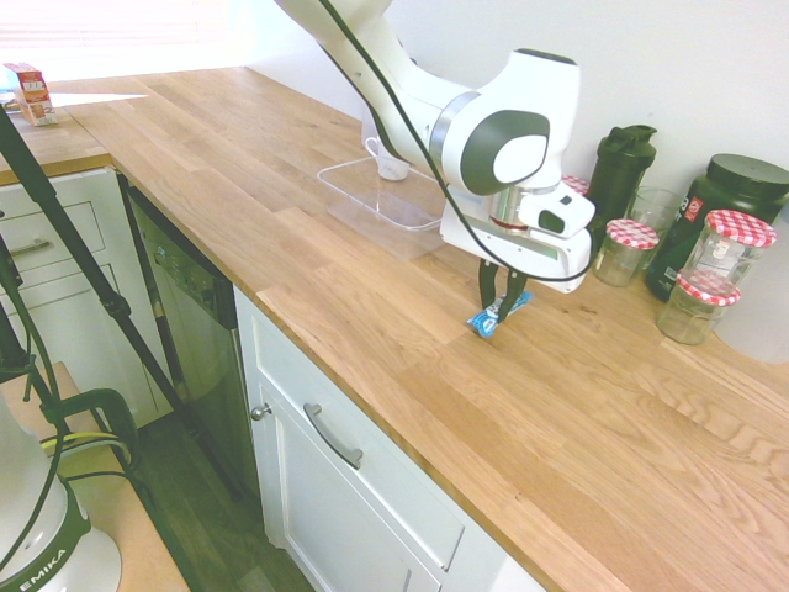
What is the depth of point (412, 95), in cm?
49.4
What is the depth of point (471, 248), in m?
0.64
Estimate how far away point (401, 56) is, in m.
0.47
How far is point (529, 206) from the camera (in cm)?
53.6
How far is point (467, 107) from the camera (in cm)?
44.7
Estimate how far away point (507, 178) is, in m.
0.46
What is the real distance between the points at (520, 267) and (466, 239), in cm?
8.3
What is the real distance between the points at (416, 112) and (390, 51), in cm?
6.1
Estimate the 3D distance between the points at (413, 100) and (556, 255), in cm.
24.2
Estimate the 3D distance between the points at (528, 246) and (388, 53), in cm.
27.2
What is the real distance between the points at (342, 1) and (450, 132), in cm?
17.7
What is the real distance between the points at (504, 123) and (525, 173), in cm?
6.0
